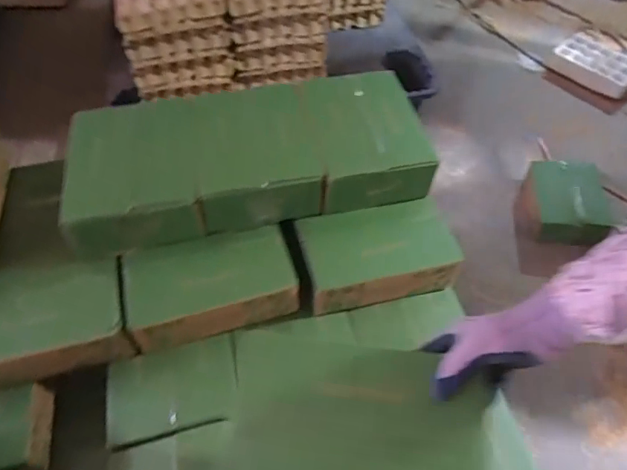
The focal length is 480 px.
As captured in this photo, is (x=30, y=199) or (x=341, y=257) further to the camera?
(x=30, y=199)

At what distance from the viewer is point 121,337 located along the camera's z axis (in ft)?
2.361

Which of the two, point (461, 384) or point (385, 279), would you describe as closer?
point (461, 384)

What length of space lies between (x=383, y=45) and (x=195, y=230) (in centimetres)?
137.2

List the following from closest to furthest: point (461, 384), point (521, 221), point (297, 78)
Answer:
point (461, 384) → point (521, 221) → point (297, 78)

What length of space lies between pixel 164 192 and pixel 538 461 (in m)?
0.989

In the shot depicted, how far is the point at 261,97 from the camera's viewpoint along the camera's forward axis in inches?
32.20

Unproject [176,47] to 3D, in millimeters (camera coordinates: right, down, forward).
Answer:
(-446, -613, 1565)

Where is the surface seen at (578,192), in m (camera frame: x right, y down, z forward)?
(0.803, -0.130, 1.447)

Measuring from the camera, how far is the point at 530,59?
2129mm

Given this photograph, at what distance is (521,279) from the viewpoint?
4.497 ft

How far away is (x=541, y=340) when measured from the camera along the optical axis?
0.455m

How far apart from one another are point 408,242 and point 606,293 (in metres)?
0.395

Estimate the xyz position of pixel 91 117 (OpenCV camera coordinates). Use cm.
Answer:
(-37.1, -19.6, 80.5)

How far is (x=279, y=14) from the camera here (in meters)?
1.561

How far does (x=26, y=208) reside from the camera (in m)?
0.877

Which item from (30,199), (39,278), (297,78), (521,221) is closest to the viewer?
(39,278)

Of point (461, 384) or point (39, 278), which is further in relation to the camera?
point (39, 278)

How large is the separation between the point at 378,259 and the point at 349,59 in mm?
1199

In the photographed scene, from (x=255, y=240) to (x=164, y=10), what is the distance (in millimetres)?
1094

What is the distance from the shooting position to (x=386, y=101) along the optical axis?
0.917 m

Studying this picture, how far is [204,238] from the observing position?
0.782m

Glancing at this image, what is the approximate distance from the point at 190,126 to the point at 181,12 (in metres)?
0.952
